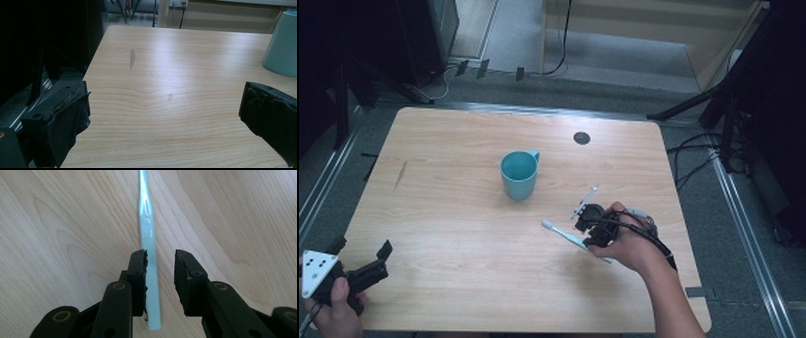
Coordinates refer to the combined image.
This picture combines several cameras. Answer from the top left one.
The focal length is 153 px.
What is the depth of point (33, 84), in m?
1.017
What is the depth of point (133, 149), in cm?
14.1
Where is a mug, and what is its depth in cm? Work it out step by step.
Pixel: (281, 43)
Edges: (279, 19), (279, 73)
Apparent size = 73 - 19 = 54 px
Real size ≈ 10.0 cm
Depth = focal length * real size / apparent size = 153 * 10.0 / 54 = 28.3 cm
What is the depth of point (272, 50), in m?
0.289
